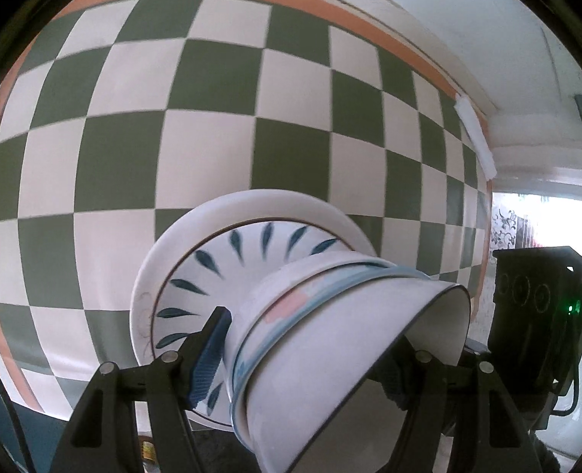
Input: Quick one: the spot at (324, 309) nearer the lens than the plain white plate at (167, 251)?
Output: Yep.
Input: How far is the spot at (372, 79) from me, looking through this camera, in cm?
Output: 21.0 cm.
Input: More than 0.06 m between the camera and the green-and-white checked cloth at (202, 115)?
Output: Yep.
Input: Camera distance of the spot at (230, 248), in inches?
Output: 5.5 in.
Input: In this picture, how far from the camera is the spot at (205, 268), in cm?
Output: 13.4 cm.
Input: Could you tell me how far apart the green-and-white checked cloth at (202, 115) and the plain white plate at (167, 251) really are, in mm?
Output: 105 mm.
